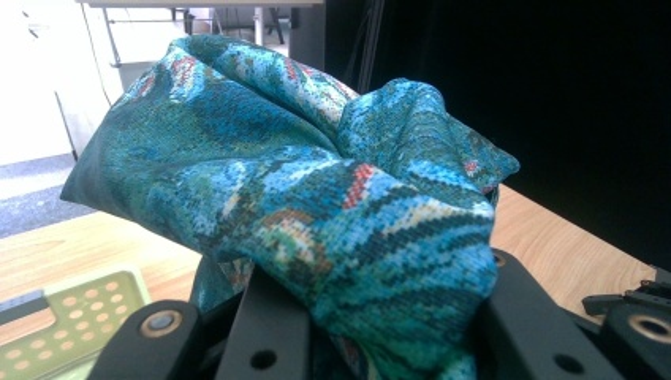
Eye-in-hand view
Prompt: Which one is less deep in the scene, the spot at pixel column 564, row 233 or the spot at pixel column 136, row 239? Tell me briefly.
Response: Going with the spot at pixel column 136, row 239.

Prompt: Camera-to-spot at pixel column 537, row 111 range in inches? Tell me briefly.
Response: 43.9 inches, roughly.

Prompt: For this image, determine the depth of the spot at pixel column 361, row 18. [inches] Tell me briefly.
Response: Maybe 64.4 inches.

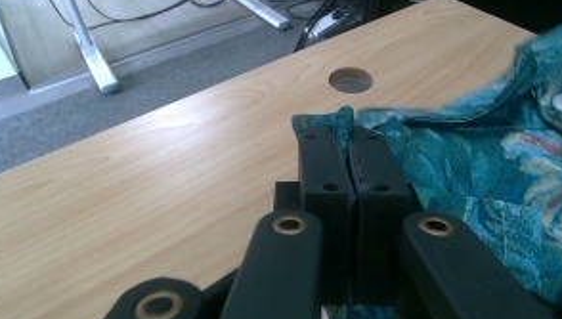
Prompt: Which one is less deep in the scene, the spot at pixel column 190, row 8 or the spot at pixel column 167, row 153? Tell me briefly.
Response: Going with the spot at pixel column 167, row 153.

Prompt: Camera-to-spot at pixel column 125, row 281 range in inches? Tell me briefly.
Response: 11.9 inches, roughly.

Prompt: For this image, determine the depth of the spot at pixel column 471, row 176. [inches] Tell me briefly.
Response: Maybe 7.0 inches.

